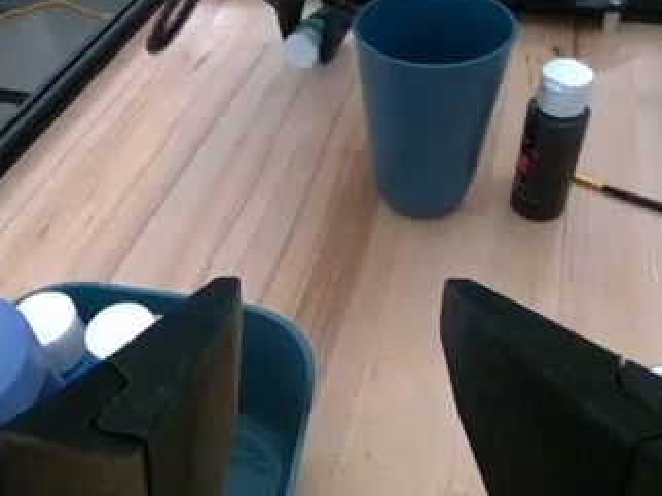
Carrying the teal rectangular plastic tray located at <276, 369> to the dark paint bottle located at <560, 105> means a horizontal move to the right in the frame.
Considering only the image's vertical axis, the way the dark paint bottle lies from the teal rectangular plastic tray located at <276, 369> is up.
